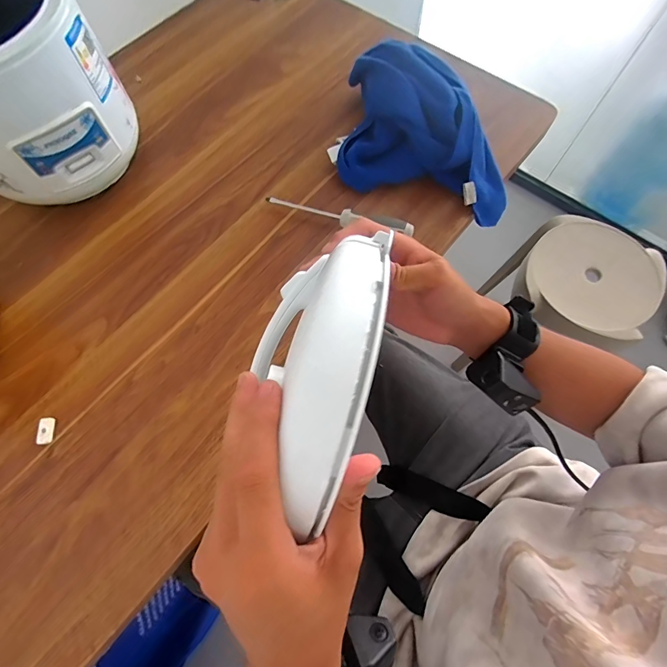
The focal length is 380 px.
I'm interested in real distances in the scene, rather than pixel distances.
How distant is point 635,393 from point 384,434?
1.089ft

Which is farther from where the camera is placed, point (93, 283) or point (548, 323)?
point (548, 323)

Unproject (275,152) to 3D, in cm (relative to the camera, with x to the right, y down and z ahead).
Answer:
(-7.9, -24.8, 51.8)

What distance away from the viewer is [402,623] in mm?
424

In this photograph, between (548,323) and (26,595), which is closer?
(26,595)

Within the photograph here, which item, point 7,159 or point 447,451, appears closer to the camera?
point 7,159

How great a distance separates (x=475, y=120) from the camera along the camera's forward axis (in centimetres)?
45.0

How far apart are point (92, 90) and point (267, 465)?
18.34 inches

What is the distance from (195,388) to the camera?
40.7 centimetres

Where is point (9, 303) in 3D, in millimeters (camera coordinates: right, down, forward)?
(-377, -35, 439)

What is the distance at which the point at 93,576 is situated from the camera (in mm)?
344

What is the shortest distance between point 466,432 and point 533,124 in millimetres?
467

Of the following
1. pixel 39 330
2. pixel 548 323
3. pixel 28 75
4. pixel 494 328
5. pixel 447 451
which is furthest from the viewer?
pixel 548 323

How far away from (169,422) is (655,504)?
1.399 ft

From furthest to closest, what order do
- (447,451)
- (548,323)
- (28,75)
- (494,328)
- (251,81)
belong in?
(548,323) > (251,81) > (447,451) > (28,75) > (494,328)

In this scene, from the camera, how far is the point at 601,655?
0.20 meters

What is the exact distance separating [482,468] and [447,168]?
390 millimetres

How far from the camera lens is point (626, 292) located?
0.75 meters

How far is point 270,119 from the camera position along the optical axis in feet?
1.79

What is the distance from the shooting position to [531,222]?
55.53 inches

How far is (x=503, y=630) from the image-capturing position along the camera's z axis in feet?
0.92

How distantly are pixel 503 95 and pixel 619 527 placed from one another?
586 millimetres

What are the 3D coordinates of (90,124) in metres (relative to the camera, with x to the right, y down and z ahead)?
(-0.268, -0.230, 0.416)
